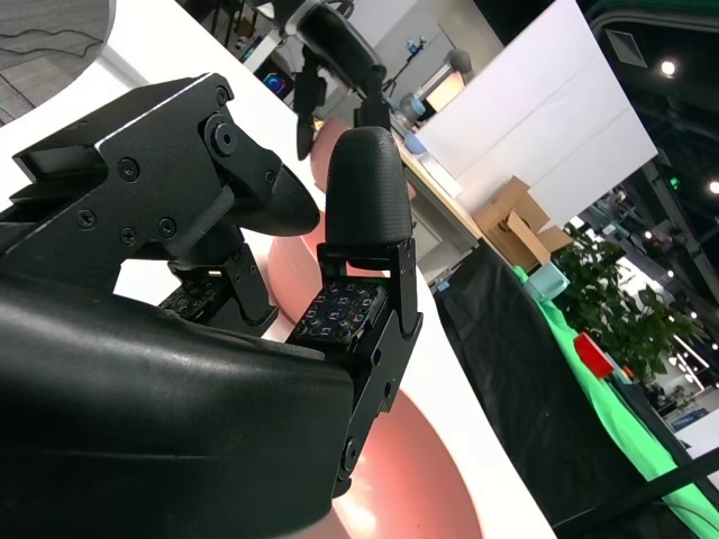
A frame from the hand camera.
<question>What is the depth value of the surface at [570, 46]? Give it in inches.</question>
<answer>77.6 inches from the camera.</answer>
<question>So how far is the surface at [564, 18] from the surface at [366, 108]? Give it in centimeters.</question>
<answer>Just about 197.6 centimeters.</answer>
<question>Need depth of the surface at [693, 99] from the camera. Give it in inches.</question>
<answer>I'd estimate 137.1 inches.</answer>
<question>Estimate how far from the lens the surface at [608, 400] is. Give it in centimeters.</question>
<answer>Around 82.3 centimeters.</answer>
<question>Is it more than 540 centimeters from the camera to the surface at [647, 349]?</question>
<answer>no</answer>
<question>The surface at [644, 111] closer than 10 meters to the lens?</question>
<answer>yes</answer>
